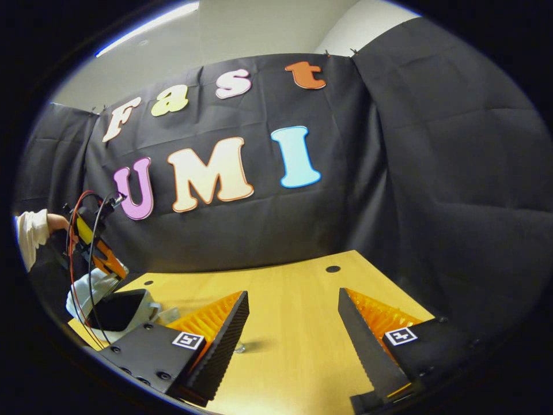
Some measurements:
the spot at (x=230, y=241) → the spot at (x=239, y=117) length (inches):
27.5
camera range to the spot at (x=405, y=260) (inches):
33.0
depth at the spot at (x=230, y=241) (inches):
32.0
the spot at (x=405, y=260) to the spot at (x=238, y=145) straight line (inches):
45.2
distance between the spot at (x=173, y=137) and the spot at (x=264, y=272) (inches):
34.6
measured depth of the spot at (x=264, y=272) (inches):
29.8
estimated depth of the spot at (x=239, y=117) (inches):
33.3
